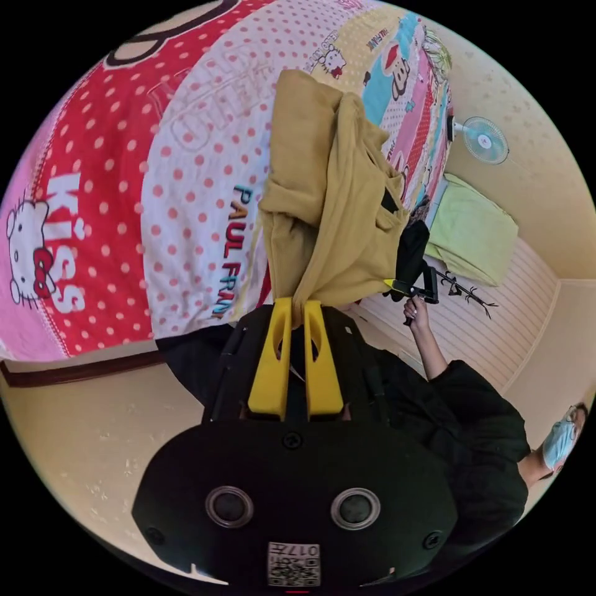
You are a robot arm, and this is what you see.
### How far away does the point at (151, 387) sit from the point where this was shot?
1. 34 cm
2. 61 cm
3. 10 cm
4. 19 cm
2

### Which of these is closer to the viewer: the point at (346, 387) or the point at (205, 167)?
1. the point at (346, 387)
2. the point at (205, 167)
1

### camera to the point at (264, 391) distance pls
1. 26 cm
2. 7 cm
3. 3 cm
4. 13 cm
2

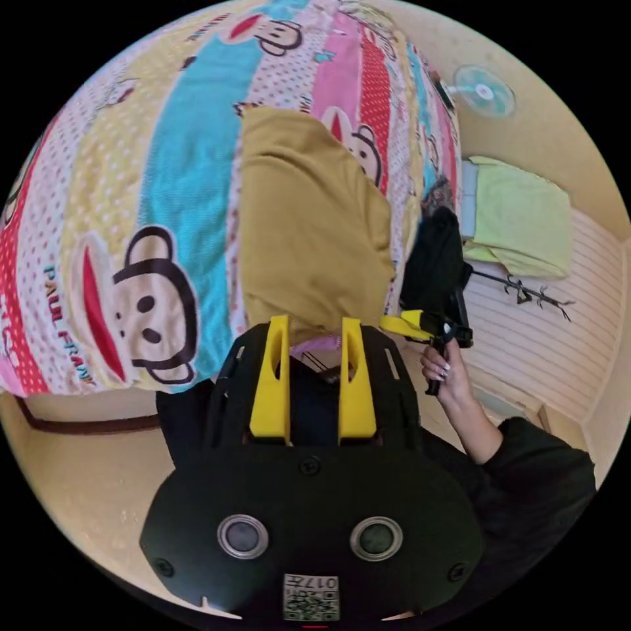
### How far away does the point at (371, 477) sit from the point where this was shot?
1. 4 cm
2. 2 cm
1

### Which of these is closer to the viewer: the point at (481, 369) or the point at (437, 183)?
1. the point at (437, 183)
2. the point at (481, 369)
1

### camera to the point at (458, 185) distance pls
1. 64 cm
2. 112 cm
1

